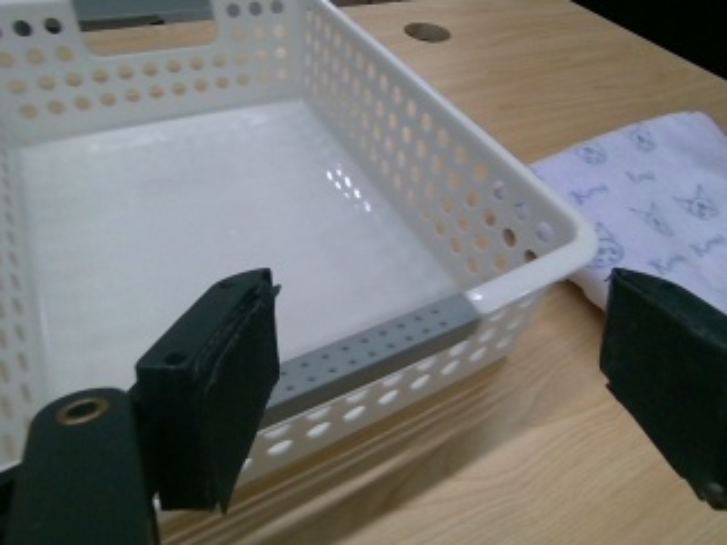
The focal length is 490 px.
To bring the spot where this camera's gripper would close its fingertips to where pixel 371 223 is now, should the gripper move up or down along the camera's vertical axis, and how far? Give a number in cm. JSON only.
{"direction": "up", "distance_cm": 3.6}

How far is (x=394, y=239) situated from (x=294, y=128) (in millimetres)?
129

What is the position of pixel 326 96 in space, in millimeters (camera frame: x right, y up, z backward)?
(-25, 122, -343)

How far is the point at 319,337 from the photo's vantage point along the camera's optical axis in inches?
9.31

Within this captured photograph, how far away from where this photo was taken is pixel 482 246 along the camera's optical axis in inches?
9.15

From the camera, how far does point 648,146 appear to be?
0.31 metres

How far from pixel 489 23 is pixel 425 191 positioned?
37.1 centimetres

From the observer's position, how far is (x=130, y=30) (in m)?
0.45

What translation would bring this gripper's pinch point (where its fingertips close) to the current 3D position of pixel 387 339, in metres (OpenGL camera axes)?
(-0.009, -0.011, -0.026)

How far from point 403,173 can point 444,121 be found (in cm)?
5.0

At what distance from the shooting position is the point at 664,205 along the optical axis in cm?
28.3

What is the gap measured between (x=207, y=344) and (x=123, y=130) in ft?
1.04

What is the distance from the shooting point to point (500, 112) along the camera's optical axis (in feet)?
1.32

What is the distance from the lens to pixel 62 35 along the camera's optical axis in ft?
0.96

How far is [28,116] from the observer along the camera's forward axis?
310 mm

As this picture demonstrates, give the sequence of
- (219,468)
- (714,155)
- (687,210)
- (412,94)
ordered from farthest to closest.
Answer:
(714,155) → (687,210) → (412,94) → (219,468)

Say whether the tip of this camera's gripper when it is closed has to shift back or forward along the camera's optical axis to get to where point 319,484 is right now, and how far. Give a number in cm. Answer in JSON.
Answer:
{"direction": "forward", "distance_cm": 7.8}

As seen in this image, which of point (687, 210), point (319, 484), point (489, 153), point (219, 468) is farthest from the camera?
point (687, 210)

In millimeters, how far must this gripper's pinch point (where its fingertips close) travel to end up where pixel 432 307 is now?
35

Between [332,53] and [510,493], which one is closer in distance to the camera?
[510,493]

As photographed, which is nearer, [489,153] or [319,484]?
[319,484]

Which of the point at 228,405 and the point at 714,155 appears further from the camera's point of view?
the point at 714,155

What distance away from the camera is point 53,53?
0.974ft

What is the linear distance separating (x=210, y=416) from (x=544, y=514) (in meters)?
0.17

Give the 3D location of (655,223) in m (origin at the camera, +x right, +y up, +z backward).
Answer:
(0.161, 0.027, -0.262)

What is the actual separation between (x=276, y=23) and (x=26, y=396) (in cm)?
27.6

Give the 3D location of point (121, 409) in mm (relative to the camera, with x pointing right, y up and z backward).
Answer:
(-31, -18, -65)
